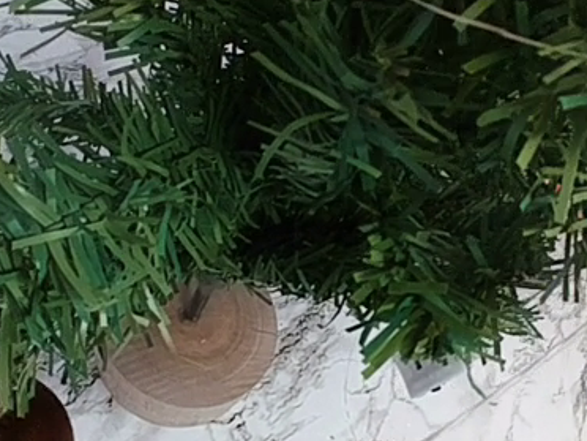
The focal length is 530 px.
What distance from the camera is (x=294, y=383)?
355 mm

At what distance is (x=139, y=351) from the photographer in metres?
0.278

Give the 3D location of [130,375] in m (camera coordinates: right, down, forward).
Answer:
(-0.089, 0.080, 0.269)

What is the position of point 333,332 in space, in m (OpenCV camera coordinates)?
(0.030, 0.083, 0.391)

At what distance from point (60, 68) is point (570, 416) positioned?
56.9 centimetres

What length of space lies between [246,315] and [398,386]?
14.5 centimetres

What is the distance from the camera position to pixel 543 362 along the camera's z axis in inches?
18.05

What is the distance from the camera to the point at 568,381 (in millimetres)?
459

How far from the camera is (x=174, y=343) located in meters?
0.285

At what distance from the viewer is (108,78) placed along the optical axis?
0.445m

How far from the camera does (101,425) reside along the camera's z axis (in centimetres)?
29.0

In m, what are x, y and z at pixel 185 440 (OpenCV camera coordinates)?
(-0.070, 0.132, 0.305)

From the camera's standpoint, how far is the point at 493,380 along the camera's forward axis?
1.388 ft

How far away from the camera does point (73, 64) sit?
44.1 centimetres
